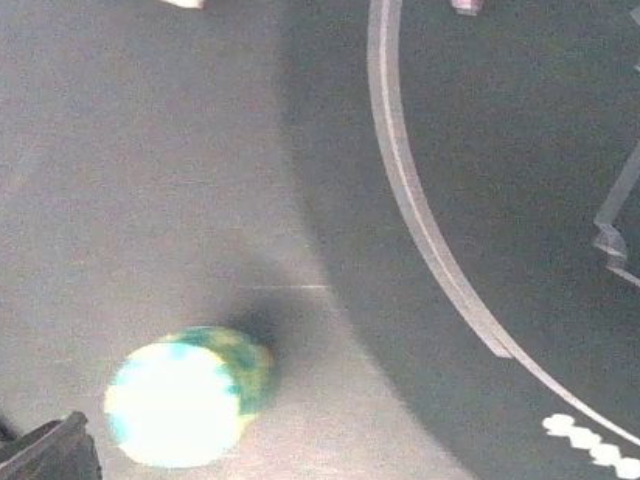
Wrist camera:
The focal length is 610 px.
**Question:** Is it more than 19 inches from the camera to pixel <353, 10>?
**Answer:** No.

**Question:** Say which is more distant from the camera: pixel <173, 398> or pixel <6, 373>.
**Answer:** Pixel <6, 373>.

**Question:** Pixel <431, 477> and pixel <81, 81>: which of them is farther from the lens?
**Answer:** Pixel <81, 81>.

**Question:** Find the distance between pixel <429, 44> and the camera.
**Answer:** Roughly 10.8 inches.

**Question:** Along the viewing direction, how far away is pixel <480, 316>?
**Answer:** Roughly 10.1 inches.

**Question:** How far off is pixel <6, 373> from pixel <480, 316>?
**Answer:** Roughly 8.3 inches.

